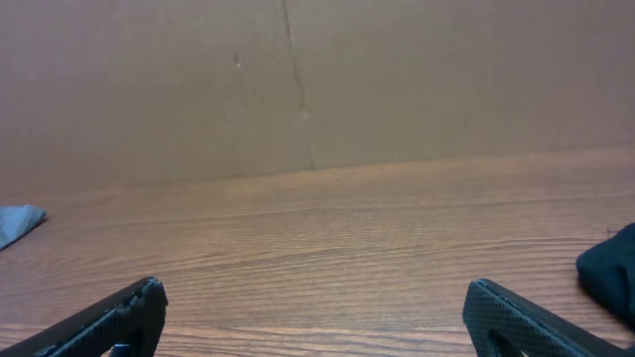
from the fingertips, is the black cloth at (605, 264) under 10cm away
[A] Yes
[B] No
B

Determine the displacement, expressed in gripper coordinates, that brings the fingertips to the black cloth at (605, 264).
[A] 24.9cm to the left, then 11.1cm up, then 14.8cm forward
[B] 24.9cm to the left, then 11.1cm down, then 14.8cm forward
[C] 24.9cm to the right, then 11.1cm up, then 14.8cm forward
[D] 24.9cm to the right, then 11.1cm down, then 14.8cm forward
D

